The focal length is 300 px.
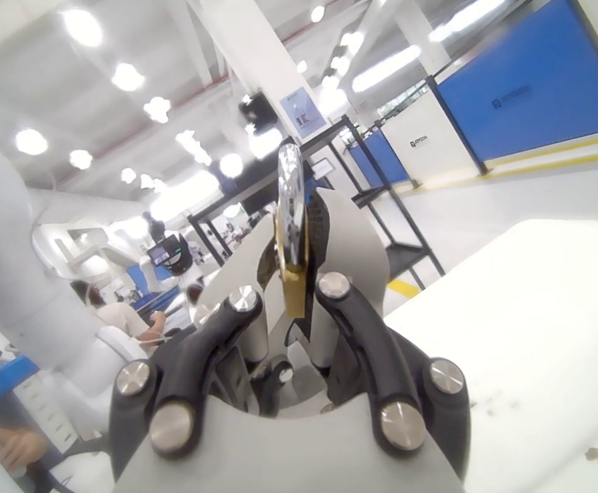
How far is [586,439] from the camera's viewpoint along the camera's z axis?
10.22 inches

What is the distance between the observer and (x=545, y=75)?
1.823 m

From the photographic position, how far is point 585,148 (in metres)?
1.939

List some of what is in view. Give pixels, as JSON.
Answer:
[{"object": "silver shackle", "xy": [290, 193]}]

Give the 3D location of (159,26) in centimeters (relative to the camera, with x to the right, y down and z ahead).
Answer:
(-205.7, -325.3, 412.6)

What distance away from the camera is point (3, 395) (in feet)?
7.963

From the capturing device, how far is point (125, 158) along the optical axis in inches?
242.90

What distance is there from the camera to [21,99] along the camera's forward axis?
404.0cm

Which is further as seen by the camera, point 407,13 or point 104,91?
point 407,13

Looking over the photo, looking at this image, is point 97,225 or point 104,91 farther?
point 97,225

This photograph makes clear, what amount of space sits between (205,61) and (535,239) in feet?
19.886

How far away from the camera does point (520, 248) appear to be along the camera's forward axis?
0.558 m

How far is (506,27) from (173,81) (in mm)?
5303

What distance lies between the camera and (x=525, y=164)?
2.356 meters

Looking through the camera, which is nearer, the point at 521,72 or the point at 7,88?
the point at 521,72

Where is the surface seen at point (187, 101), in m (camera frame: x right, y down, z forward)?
(-2.212, -2.905, 5.807)

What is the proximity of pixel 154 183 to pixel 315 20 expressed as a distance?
4.779 meters

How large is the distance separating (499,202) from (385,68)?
17.717 feet
